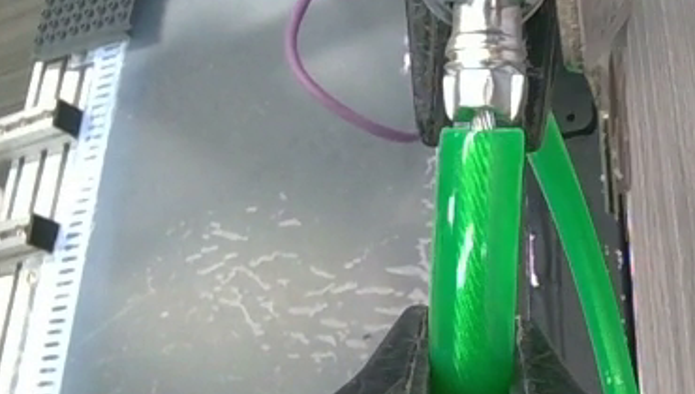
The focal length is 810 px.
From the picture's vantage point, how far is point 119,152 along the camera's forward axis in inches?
30.36

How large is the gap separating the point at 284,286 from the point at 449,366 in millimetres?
507

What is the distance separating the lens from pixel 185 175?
71.3 centimetres

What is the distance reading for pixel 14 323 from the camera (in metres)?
0.757

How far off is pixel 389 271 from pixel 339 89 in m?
0.168

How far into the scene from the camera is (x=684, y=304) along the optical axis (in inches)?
17.49

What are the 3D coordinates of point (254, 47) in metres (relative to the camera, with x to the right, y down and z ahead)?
(-0.076, -0.128, 0.729)

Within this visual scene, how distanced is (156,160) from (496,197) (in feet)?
2.156

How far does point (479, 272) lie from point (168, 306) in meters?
0.584

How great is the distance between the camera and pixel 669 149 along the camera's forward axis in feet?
1.594

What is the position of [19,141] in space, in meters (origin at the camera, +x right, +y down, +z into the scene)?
(-0.300, -0.050, 0.826)

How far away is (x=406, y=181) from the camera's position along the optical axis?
0.584 m

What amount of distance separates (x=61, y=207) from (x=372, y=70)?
1.069 feet

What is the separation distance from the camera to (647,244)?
0.471 meters

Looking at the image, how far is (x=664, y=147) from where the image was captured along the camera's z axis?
48.9 centimetres

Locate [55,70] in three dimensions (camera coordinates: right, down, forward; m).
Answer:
(-0.282, -0.124, 0.870)

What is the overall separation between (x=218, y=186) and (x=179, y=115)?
3.83 inches

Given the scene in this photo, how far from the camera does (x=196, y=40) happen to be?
77.5 cm
